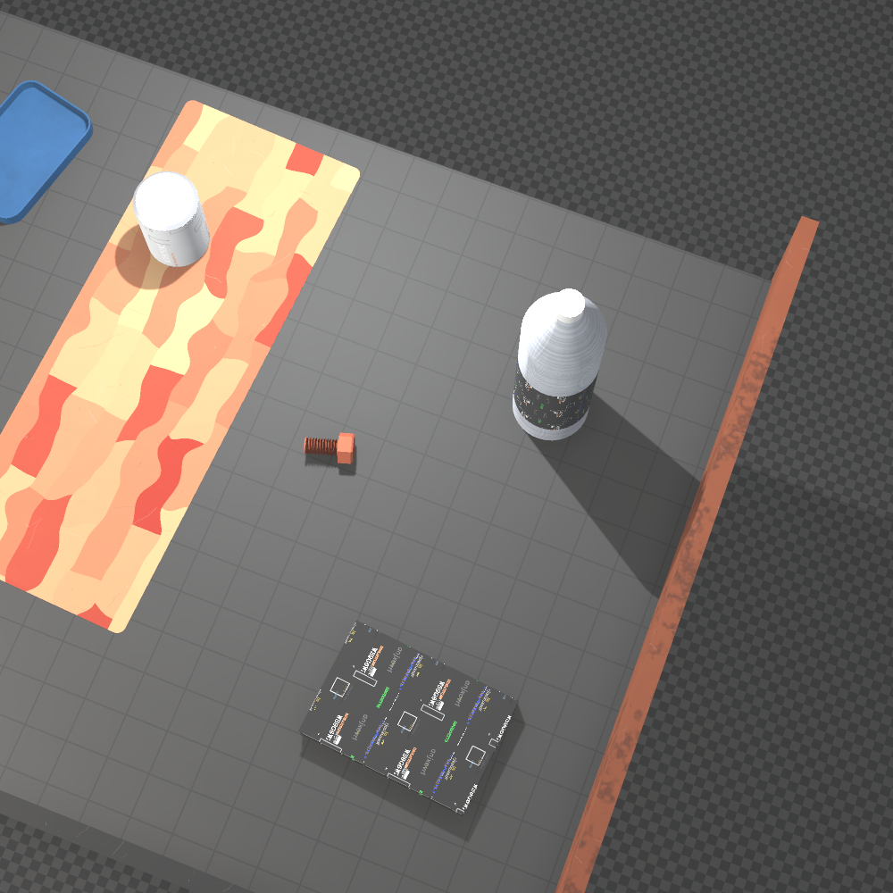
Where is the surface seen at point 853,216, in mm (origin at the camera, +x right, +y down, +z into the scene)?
(705, -399, 2986)

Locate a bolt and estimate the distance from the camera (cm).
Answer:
(333, 447), 194.2 cm

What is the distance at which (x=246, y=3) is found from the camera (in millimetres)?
3107

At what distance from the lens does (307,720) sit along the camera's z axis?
185.2 centimetres

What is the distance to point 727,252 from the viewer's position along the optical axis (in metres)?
2.96

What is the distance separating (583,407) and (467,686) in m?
0.33

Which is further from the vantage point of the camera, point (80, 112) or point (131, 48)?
point (131, 48)

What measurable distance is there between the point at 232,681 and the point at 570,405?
476 millimetres

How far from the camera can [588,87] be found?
305.8 centimetres

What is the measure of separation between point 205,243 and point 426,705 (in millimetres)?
601

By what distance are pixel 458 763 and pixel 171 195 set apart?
706 millimetres

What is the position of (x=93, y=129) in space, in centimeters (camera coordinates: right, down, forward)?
(-42.7, -38.3, 208.3)

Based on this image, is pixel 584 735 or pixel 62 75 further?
pixel 62 75

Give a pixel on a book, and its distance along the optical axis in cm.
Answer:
(409,717), 185.3 cm

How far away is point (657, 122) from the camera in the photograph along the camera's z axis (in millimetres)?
3038

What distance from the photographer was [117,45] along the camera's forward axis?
10.109 ft

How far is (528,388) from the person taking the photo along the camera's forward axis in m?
1.84

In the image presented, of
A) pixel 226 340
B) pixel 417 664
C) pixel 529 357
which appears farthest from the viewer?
pixel 226 340

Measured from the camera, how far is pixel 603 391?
6.514 ft
